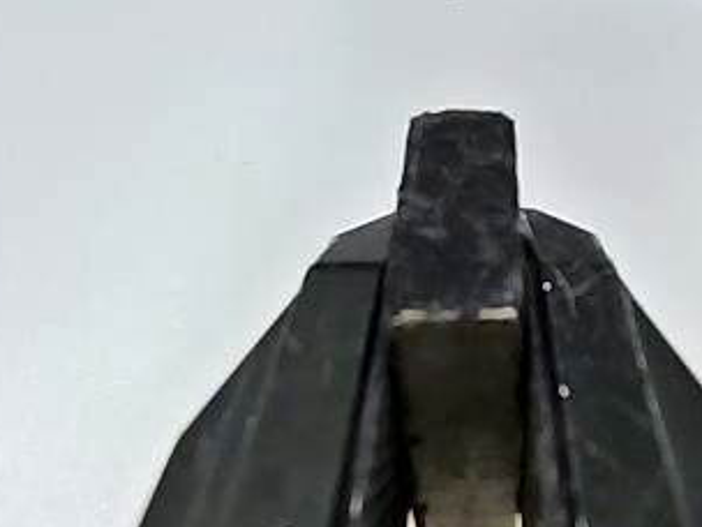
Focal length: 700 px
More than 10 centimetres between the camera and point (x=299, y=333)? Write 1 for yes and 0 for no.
0
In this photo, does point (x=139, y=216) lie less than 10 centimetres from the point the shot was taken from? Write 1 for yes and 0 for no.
0
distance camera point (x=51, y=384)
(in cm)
20.3 centimetres
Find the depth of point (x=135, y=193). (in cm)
24.9 centimetres
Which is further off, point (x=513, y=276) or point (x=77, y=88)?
Point (x=77, y=88)
